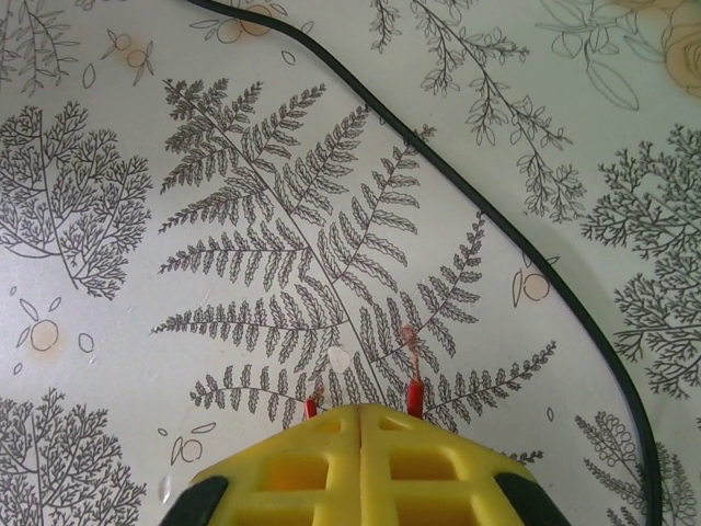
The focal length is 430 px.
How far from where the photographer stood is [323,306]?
4.79 inches

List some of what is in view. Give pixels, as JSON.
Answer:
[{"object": "red cable", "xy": [415, 397]}]

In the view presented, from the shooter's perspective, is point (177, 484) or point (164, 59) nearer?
point (177, 484)

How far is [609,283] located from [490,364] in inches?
1.58

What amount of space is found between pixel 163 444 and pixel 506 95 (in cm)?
14.3

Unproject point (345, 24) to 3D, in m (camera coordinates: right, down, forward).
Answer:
(-0.003, -0.080, 0.142)

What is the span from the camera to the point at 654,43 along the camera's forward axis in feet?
0.43

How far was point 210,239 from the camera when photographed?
129mm

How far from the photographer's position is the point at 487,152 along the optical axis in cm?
12.8

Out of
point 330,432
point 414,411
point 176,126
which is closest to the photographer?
point 330,432

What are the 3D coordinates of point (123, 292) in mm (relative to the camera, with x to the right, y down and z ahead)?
(-69, 9, 128)

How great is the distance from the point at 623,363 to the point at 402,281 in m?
0.06

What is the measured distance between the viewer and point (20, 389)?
124 millimetres

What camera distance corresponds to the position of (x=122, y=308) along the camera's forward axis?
0.13m

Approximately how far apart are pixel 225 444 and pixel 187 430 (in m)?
0.01

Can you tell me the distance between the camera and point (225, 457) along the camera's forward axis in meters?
0.12

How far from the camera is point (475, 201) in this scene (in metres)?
0.12

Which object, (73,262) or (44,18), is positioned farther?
(44,18)
